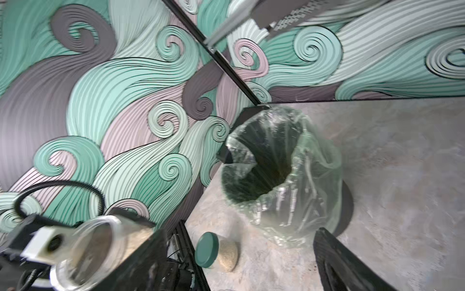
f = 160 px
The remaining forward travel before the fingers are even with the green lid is 229 mm.
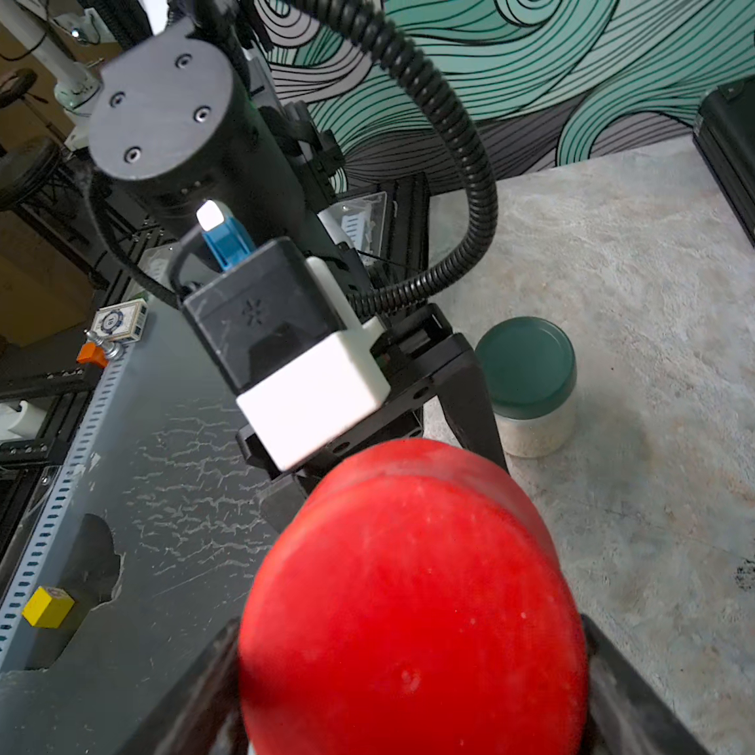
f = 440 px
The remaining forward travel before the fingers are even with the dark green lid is 275 mm.
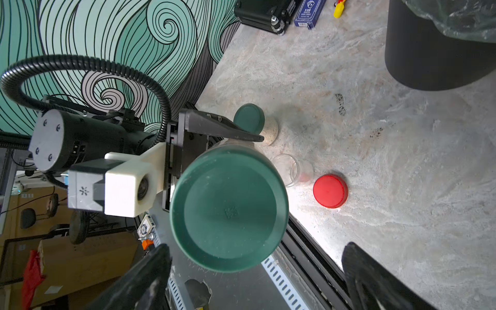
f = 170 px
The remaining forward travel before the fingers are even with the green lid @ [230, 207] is 22 mm.
